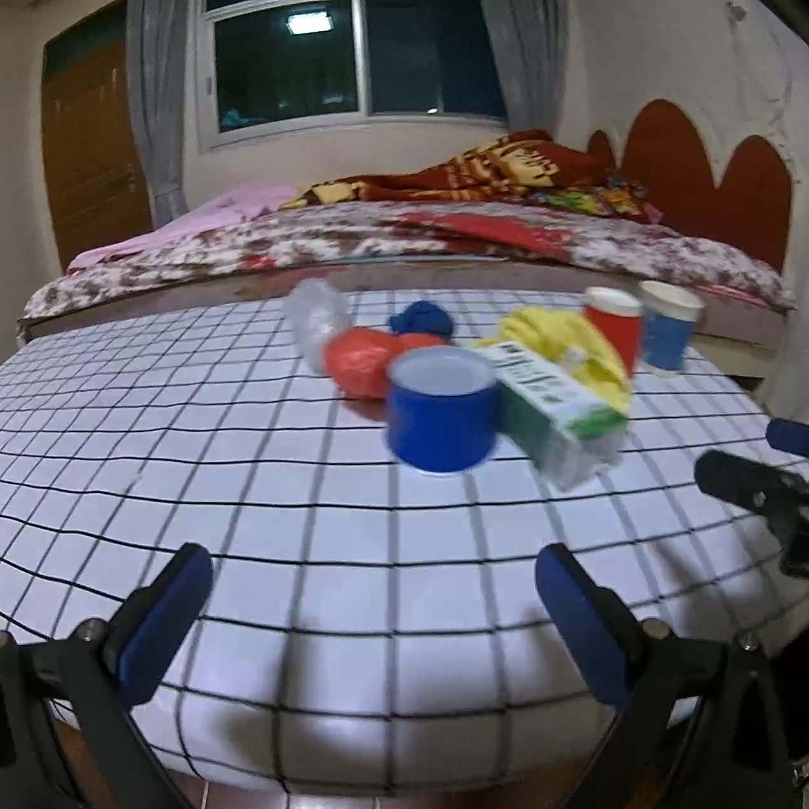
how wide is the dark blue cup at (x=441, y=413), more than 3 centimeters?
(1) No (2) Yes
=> 2
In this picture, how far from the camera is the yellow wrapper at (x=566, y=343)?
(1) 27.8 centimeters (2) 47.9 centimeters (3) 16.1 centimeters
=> 1
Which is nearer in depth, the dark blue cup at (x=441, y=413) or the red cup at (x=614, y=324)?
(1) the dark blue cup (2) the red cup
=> 1
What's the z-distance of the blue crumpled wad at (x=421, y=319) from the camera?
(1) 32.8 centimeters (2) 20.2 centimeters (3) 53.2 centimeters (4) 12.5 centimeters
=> 1
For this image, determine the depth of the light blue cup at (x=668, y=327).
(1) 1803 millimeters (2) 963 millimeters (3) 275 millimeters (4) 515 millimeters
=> 3
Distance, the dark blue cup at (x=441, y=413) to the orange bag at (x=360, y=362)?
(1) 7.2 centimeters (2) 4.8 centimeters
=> 1
